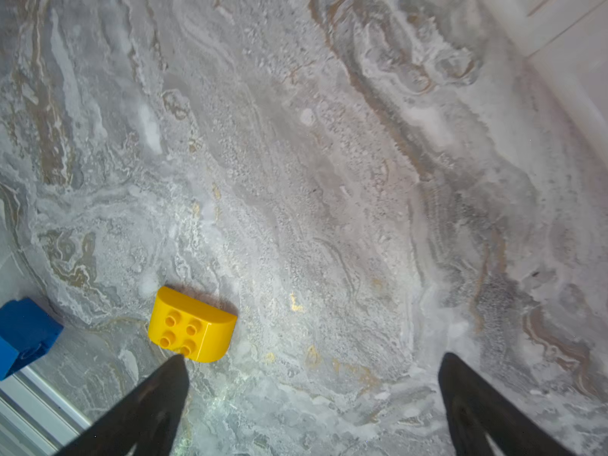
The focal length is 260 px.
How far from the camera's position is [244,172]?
18.4cm

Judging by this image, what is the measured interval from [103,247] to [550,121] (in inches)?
12.86

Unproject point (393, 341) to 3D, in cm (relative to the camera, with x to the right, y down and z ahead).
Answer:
(6.7, 7.9, 19.1)

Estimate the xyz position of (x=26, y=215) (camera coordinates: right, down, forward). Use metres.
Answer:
(-0.222, -0.010, 0.211)

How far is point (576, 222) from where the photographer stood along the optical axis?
6.41 inches

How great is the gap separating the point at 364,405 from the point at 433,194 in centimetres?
16.0

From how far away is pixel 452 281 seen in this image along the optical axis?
179 millimetres

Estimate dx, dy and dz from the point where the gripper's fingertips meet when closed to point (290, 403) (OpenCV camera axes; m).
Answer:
(-0.012, 0.084, 0.115)

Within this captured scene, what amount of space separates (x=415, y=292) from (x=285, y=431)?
0.499ft

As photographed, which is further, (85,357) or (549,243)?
(85,357)

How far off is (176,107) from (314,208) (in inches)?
4.66

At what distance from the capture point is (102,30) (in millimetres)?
180

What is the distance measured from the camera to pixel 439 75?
0.159 m

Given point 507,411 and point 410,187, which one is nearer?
point 507,411

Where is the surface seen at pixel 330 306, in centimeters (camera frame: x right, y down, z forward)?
(2.0, 5.5, 19.3)

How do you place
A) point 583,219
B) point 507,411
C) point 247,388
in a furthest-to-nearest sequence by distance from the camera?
point 247,388
point 583,219
point 507,411

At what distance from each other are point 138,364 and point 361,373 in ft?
0.608

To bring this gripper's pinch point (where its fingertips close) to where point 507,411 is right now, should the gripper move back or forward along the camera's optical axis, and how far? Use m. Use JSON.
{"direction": "back", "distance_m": 0.029}

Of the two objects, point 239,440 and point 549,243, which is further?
point 239,440

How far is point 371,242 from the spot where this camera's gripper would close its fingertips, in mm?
105

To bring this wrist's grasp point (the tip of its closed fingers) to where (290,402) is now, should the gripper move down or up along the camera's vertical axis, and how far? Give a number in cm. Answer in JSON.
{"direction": "down", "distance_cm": 8.4}

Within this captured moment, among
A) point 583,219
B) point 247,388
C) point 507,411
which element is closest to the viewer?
point 507,411

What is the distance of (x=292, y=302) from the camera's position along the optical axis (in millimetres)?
196

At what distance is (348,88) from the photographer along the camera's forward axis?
0.166 metres

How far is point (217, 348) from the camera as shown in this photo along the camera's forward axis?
195 mm

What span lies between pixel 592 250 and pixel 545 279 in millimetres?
33

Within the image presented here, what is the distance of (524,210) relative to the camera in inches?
6.51
